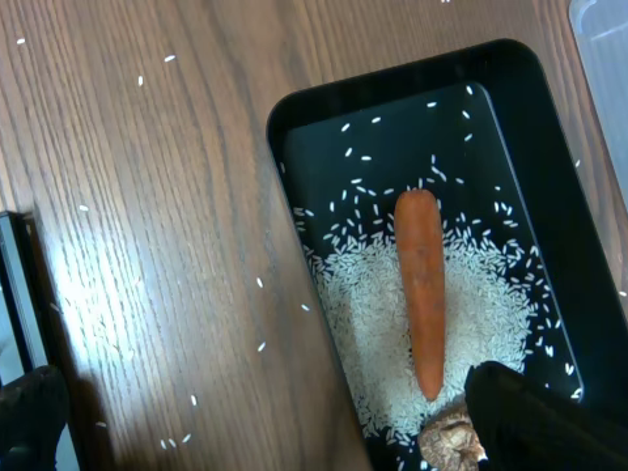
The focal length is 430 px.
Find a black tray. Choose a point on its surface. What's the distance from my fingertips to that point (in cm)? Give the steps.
Where the fingertips would meet: pixel (264, 386), depth ≈ 9.5 cm
Black tray: pixel (292, 145), depth ≈ 28.0 cm
Forward = object depth − fingertip depth = 28.0 − 9.5 = 18.5 cm
Right of the fingertips ≈ 1.7 cm
Down from the fingertips ≈ -9.3 cm
Straight-line distance = √(forward² + right² + down²) = √(18.5² + 1.7² + (-9.3)²) = 20.8 cm
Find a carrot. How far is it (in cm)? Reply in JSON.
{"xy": [421, 288], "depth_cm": 26.6}
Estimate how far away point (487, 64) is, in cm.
28.3
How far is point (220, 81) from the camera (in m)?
0.276
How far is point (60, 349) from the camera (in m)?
0.254
